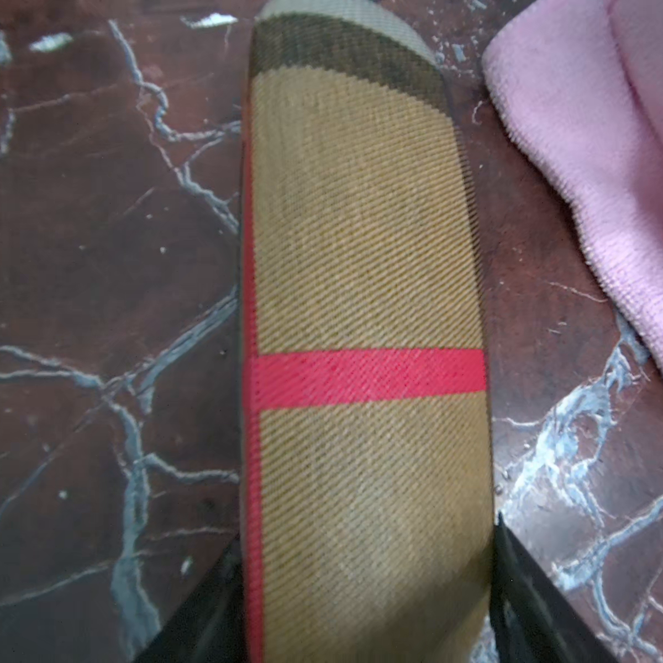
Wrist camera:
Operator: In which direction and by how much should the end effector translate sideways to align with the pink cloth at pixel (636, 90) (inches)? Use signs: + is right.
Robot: +3.9
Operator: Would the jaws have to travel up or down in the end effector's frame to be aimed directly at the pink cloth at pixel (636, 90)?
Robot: up
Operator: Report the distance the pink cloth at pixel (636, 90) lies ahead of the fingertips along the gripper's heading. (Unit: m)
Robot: 0.099
